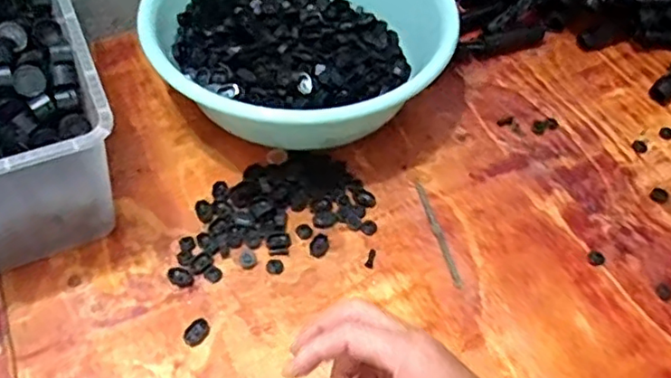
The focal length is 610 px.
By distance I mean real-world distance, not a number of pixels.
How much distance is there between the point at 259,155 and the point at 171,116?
0.111m

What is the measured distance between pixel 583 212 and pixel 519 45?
0.782ft

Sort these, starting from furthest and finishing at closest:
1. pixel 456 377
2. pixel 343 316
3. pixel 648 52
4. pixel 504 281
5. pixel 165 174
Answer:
pixel 648 52
pixel 165 174
pixel 504 281
pixel 343 316
pixel 456 377

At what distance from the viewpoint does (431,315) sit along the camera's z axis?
0.508 m

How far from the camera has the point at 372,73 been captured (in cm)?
64.8

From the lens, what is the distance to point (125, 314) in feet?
1.633

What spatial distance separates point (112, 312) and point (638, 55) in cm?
62.9

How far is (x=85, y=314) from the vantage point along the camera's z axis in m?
0.497

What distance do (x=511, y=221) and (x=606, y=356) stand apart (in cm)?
14.1

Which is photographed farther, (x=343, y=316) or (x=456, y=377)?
(x=343, y=316)

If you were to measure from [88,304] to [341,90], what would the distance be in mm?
311

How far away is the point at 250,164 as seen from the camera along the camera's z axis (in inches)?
23.25

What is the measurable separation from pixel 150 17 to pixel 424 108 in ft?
0.948

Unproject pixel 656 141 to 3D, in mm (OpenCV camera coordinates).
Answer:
(335, -49, 638)

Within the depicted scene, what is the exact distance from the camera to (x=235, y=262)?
1.733 feet

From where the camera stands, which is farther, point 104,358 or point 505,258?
point 505,258

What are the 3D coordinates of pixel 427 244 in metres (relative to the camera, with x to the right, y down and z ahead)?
(0.082, 0.050, 0.549)

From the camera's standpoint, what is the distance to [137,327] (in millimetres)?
490

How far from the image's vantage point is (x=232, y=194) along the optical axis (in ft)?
1.862

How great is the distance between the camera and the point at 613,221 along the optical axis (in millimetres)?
575

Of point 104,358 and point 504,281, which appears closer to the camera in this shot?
point 104,358

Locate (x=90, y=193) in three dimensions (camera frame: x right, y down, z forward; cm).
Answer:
(-19.9, 0.4, 49.9)

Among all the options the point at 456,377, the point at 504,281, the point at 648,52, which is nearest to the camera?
the point at 456,377
